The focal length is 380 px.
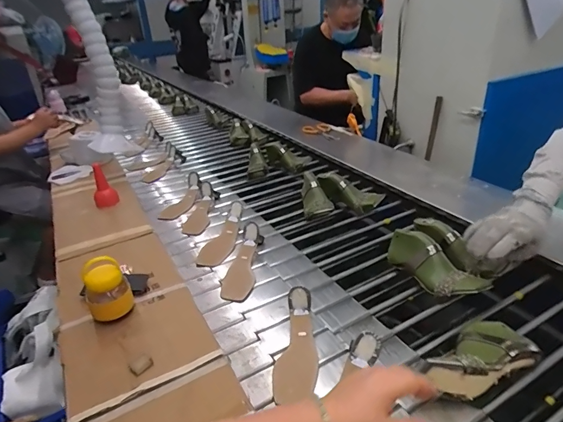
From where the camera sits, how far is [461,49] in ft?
4.235

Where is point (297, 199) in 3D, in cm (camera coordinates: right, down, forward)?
(5.1, -3.5, 120.0)

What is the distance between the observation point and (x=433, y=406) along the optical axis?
590mm

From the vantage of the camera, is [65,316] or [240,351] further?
[65,316]

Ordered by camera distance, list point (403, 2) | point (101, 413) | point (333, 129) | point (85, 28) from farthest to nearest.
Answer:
point (333, 129) > point (403, 2) > point (85, 28) > point (101, 413)

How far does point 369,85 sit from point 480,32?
0.476 m

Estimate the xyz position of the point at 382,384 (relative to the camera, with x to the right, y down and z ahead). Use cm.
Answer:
(11.4, 19.5, 42.4)

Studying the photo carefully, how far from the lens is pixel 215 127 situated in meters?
1.953

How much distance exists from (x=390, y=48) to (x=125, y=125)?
1396 millimetres

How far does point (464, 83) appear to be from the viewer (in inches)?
52.18

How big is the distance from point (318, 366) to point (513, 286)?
469mm

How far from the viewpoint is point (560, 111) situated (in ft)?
4.594

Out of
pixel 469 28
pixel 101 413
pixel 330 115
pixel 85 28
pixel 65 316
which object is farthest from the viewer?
pixel 330 115

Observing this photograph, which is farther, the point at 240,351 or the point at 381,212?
the point at 381,212

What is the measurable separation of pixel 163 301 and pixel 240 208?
37.9 centimetres

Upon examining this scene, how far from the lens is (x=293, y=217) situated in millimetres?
1153

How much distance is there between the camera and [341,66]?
2.053m

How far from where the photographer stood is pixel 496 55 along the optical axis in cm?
122.7

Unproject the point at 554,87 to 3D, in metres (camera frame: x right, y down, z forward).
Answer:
(0.961, -0.436, 1.329)

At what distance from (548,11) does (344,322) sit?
3.759ft

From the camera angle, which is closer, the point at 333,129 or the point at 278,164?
the point at 278,164

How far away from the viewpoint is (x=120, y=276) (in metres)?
0.725

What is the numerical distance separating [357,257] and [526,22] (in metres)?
0.911
